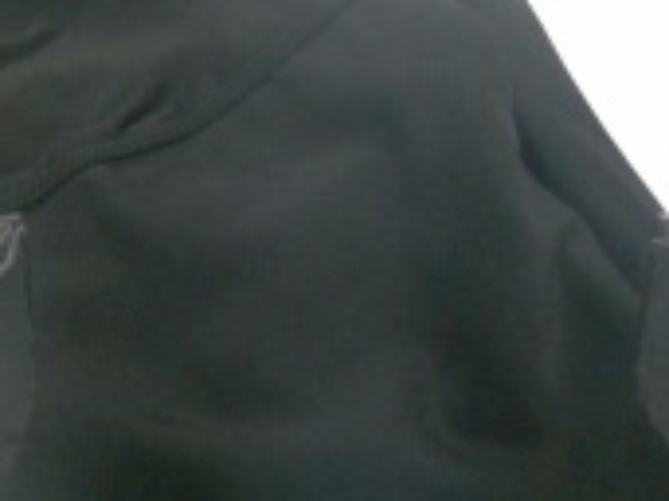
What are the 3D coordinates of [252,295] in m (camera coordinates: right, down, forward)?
(-0.015, 0.008, 0.157)

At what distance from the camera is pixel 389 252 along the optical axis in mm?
164

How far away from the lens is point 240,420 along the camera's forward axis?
0.139 metres

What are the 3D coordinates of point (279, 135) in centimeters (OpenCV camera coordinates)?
(-1.2, -2.4, 17.7)

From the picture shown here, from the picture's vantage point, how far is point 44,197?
164 millimetres

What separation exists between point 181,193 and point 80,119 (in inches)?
1.16

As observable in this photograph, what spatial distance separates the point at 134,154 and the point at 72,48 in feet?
0.120

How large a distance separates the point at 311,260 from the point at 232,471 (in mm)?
46

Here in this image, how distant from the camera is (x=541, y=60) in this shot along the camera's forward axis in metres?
0.182

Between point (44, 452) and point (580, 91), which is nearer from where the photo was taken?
point (44, 452)

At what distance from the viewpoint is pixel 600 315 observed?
151 millimetres

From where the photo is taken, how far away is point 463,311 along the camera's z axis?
155 mm

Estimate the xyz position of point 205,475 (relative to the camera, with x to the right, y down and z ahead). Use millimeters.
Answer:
(-20, 34, 131)

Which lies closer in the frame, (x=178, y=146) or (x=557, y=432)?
(x=557, y=432)

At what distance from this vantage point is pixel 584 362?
0.146 metres

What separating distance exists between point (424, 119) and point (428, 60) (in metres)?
0.014

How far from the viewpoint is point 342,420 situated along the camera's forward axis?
13.9 centimetres

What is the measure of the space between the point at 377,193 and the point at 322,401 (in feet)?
0.154

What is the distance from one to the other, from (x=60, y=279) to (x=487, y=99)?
0.301 ft

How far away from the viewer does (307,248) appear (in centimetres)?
16.3

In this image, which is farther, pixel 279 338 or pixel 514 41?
pixel 514 41
